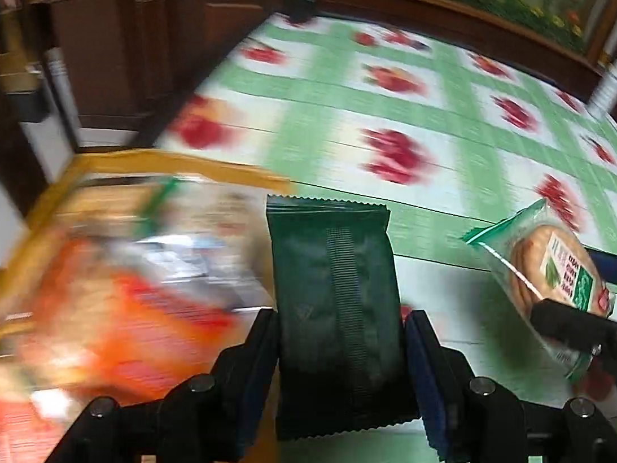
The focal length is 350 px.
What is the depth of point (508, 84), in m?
0.56
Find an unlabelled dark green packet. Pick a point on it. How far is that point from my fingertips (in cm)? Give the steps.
Where the fingertips would meet: at (340, 323), depth ≈ 13.1 cm
Unlabelled dark green packet: at (336, 312), depth ≈ 12.4 cm
Forward = object depth − fingertip depth = 12.4 − 13.1 = -0.7 cm
Right of the fingertips ≈ -0.1 cm
Down from the fingertips ≈ -0.6 cm
Straight-line distance = √(forward² + right² + down²) = √((-0.7)² + (-0.1)² + (-0.6)²) = 0.9 cm
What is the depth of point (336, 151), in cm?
34.0
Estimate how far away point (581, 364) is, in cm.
14.1
